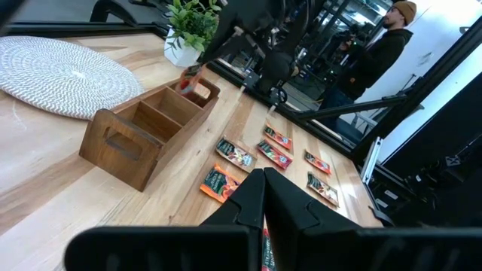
**Question:** Is the brown wooden three-compartment tray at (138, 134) located at the right of the gripper, in this picture?
**Answer:** No.

**Question:** What is the depth gap between the gripper fingertips and the red tea sachet at (282, 160), along the approach direction only?
**Answer:** 14.3 in ahead.

**Question:** How far back from the lens is the brown wooden three-compartment tray?
**Answer:** Roughly 9.4 in.

**Question:** For alignment with the red tea sachet at (282, 160), would you move the gripper left or right?
**Answer:** For the red tea sachet at (282, 160), it's right.

